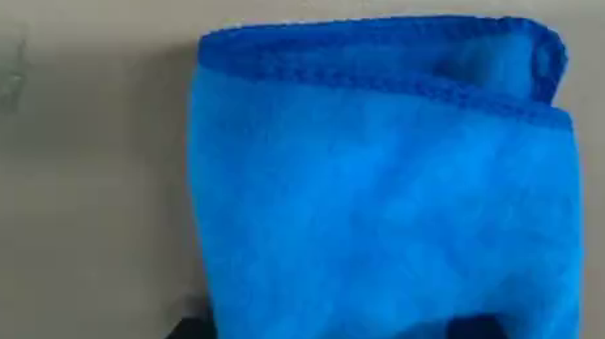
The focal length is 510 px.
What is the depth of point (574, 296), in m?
0.146
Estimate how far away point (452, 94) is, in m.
0.127
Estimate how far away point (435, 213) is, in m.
0.134
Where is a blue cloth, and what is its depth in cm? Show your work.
Position in the image: (386, 167)
Edge pixels: (204, 255), (580, 241)
Size in pixels = √((580 − 204)² + (255 − 241)²) = 376 px
Real size ≈ 10.1 cm
Depth = focal length × real size ÷ size in pixels = 510 × 10.1 ÷ 376 = 13.7 cm
